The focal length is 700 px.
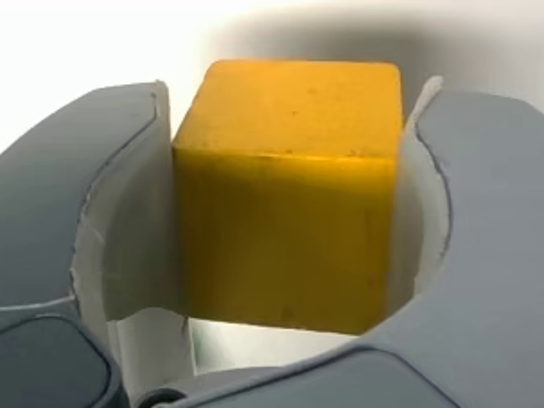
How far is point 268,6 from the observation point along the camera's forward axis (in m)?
0.224

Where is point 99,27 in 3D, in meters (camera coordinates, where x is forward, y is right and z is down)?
(0.232, -0.059, -0.060)

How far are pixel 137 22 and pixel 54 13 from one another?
2.9 centimetres

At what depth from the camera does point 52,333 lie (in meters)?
0.073

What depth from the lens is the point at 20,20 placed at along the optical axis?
0.233m

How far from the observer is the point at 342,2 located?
22.2 cm

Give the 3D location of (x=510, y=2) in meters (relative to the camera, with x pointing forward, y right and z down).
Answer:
(0.219, 0.072, -0.061)

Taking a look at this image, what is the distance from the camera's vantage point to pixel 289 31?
0.749ft

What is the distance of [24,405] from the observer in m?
0.066

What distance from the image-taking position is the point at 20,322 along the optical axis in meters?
0.074

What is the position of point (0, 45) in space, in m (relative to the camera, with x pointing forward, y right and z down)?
(0.238, -0.097, -0.056)

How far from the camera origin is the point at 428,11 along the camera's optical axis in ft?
0.729

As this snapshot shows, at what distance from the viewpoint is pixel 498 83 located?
0.762ft
